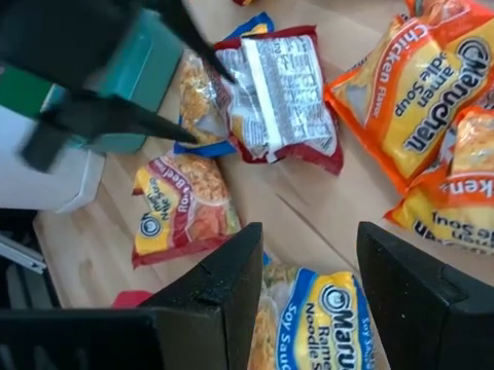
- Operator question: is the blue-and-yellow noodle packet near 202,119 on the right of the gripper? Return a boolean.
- False
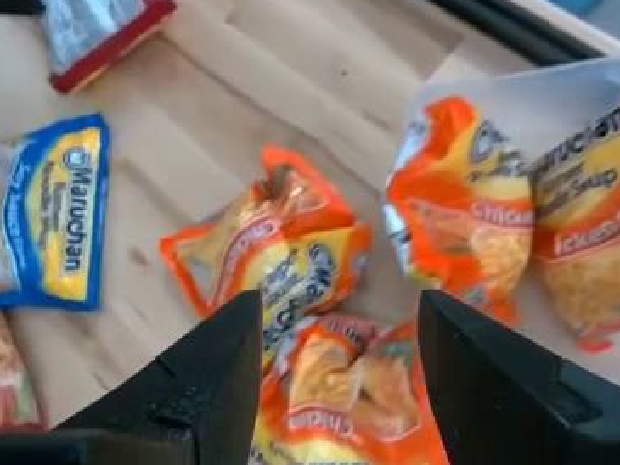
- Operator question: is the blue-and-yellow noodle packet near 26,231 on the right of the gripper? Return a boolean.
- False
